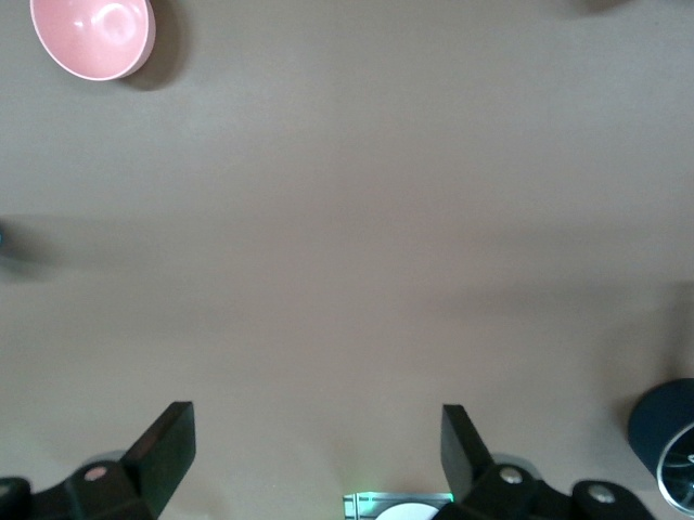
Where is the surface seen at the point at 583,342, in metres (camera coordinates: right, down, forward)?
(0.336, 0.117, 0.597)

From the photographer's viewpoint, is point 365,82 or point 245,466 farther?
point 245,466

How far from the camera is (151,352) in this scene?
2.131ft

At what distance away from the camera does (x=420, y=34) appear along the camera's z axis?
0.50m

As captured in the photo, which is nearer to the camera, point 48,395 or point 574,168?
point 574,168

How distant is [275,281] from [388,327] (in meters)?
0.18

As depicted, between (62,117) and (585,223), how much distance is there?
70.9 cm

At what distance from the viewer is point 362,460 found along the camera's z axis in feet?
2.24

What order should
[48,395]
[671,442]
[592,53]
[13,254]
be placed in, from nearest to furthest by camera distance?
[592,53], [671,442], [13,254], [48,395]

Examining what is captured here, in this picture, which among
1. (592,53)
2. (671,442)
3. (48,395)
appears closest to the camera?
(592,53)

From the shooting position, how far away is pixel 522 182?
540 mm

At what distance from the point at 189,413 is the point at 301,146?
1.472 ft

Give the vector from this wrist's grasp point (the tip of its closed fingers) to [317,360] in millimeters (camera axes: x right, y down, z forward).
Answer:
(-38, 89, 470)

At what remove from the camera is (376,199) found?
1.832ft

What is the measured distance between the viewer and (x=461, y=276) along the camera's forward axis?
0.58 meters

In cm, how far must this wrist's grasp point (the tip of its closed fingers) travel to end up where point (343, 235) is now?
42.3

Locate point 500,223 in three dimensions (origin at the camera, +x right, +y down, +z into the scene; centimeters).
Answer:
(20.0, -5.1, 55.7)

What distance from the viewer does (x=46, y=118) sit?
21.95 inches

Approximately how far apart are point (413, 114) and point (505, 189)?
0.504 ft

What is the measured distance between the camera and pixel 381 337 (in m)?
0.62

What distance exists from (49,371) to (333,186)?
0.55 m

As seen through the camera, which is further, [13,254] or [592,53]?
[13,254]

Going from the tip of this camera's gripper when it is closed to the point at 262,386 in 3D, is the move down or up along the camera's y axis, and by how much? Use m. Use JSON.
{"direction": "down", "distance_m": 0.135}

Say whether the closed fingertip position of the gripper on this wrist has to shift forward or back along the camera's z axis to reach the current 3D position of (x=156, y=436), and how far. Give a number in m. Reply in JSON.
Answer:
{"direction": "back", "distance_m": 0.040}

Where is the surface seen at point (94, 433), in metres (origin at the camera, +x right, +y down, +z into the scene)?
(-0.431, 0.292, 0.703)

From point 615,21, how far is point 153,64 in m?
0.56

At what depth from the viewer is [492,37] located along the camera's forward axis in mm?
495
